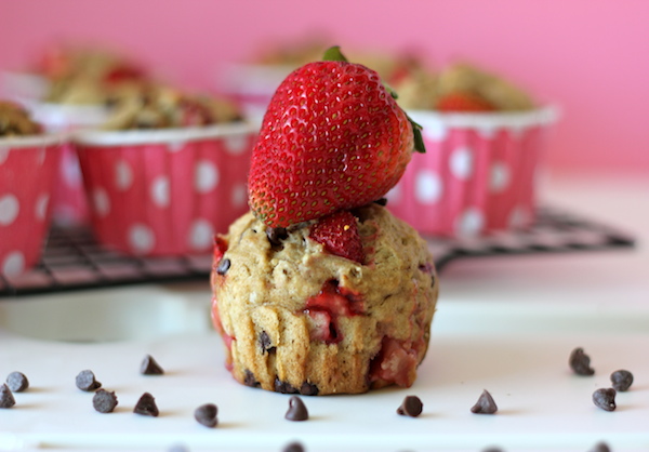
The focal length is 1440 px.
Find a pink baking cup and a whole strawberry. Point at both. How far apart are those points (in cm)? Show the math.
Pink baking cup: pixel (164, 186), depth: about 47.5 cm
Whole strawberry: pixel (328, 143), depth: about 35.4 cm
Gap in the image plane: about 5.4 cm
Depth gap = 47.5 - 35.4 = 12.1 cm
Straight-line distance = sqrt(gap in the image plane^2 + depth gap^2) = sqrt(5.4^2 + 12.1^2) = 13.3 cm
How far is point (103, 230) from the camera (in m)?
0.49
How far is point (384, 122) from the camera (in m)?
0.36
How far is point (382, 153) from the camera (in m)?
0.36
